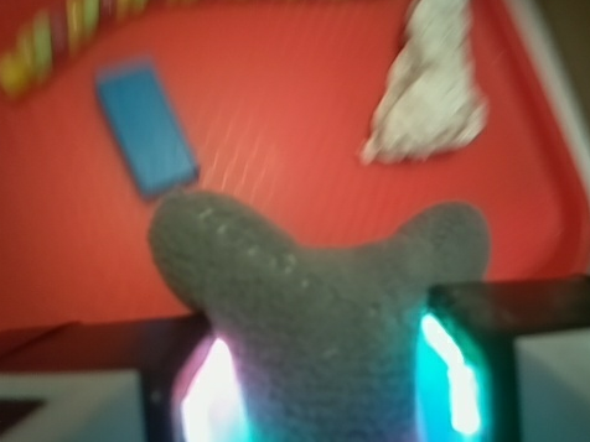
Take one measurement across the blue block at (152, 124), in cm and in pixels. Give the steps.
Physical size ≈ 2.8 cm
Edge pixels: (116, 141), (175, 114)
Apparent size = √((175 − 116)² + (141 − 114)²) = 65 px
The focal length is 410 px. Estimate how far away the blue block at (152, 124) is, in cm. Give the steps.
Depth = focal length × physical size / apparent size = 410 × 2.8 / 65 = 17.7 cm
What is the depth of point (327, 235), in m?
0.214
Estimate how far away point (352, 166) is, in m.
0.222
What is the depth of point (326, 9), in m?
0.222
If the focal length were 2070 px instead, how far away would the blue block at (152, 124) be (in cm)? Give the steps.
Depth = focal length × physical size / apparent size = 2070 × 2.8 / 65 = 89.2 cm
